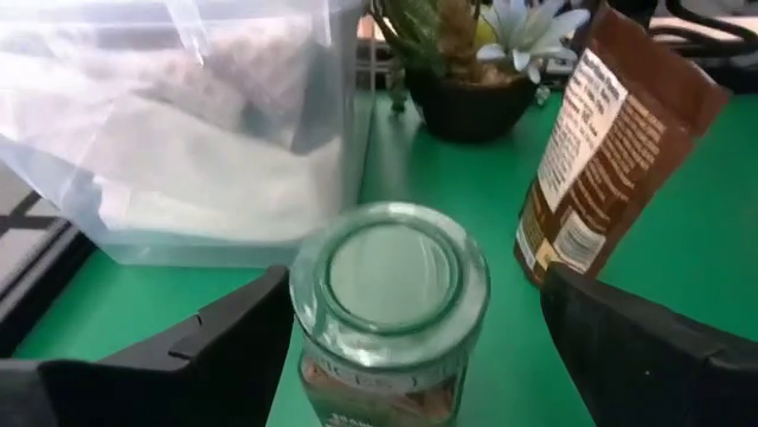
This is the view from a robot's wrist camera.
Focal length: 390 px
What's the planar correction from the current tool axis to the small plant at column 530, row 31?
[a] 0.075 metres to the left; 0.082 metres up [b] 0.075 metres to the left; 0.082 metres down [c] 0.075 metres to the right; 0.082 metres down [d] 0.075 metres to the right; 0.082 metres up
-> d
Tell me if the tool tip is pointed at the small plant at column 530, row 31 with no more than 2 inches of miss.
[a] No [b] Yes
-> a
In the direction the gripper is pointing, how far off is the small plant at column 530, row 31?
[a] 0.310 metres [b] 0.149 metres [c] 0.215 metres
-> b
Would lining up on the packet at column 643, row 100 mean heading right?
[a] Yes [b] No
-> a
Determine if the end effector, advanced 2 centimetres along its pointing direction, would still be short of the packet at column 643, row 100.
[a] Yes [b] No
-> a
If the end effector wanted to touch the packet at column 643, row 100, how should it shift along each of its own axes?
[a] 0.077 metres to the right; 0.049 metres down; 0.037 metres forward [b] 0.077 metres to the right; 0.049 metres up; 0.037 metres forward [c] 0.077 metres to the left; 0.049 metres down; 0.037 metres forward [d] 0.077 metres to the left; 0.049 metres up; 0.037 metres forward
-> b
